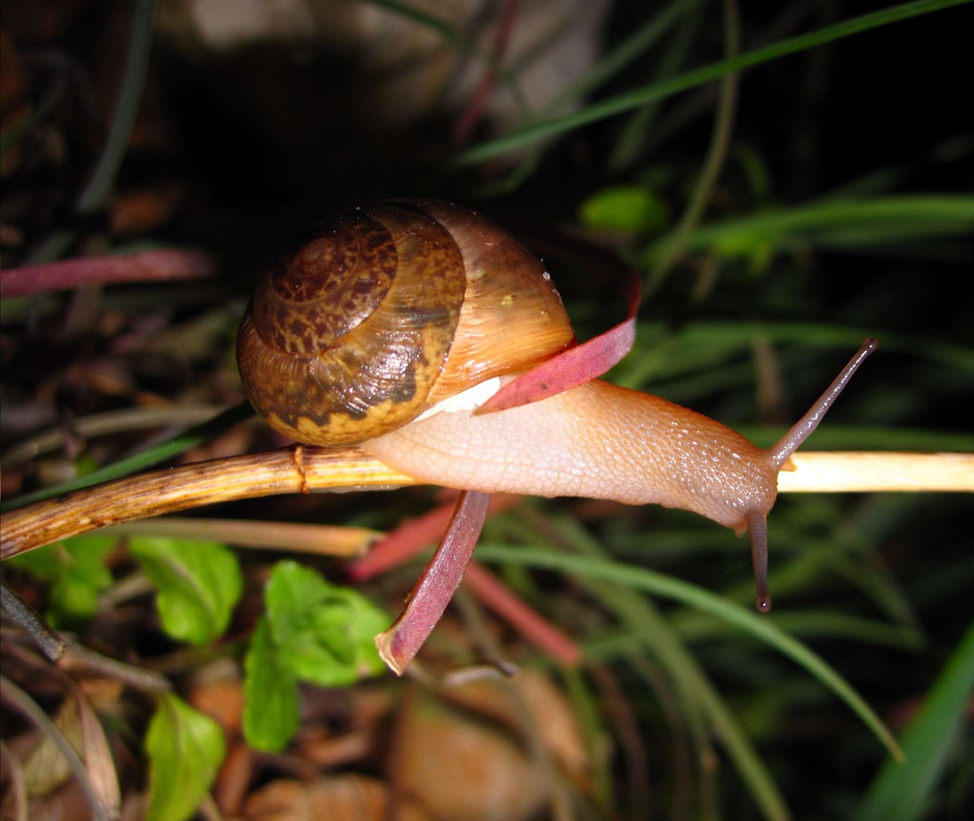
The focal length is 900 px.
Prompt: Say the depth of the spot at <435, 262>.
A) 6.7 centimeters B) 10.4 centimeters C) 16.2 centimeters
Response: A

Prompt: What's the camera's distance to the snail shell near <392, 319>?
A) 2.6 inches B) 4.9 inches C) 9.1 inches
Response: A

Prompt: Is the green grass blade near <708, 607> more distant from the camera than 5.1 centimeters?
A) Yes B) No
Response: A

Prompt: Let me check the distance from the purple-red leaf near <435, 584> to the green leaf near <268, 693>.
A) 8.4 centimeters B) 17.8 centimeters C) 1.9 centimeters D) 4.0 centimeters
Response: C

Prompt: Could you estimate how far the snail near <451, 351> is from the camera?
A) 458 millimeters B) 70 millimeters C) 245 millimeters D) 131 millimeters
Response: B

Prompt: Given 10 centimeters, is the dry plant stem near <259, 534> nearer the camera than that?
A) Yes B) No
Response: A

